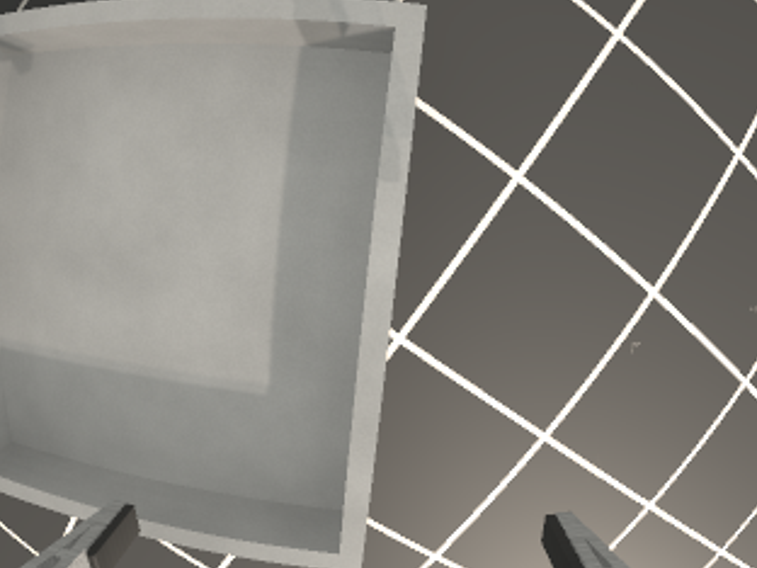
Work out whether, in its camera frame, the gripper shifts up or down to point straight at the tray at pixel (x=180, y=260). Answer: Per the wrist feed, pointing the jaws at the tray at pixel (x=180, y=260) needs a move up.
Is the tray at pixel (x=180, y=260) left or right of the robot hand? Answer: To grasp the tray at pixel (x=180, y=260), the jaws have to slide left.
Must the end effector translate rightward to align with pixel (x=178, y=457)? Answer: No
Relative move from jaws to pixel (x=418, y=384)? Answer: The displacement from the fingertips to pixel (x=418, y=384) in the end-effector frame is 20 millimeters to the right, 10 millimeters up and 61 millimeters forward.
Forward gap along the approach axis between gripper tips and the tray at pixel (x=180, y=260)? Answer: For the fingertips to be even with the tray at pixel (x=180, y=260), the arm must advance 57 millimeters.
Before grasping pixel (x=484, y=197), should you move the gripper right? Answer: Yes
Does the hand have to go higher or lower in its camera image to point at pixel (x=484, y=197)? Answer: Judging by the wrist camera, the tool tip reaches alignment with pixel (x=484, y=197) by moving up.
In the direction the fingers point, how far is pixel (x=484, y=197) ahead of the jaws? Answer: The gripper's remaining advance to be level with pixel (x=484, y=197) is 60 millimeters.
